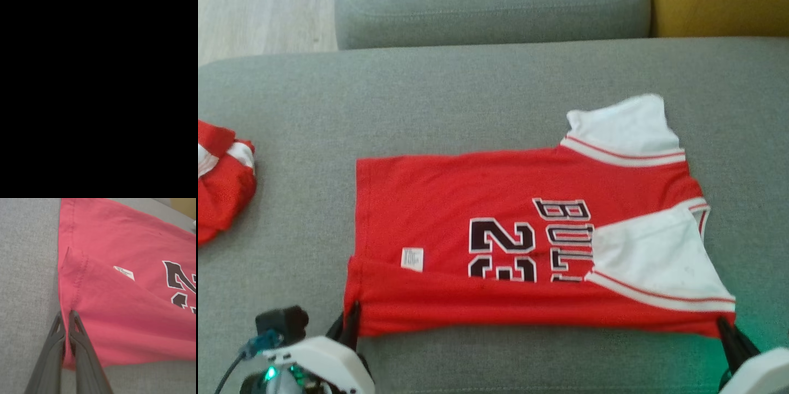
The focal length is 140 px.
* **depth reading for the surface at (77, 306) (millimetres):** 111
* **measured depth of the surface at (0, 276) (millimetres):** 105
* **how much farther the surface at (189, 208) is than the garment @ (126, 314) (millimetres):** 495
* **camera range to the surface at (127, 264) (millimetres):** 182
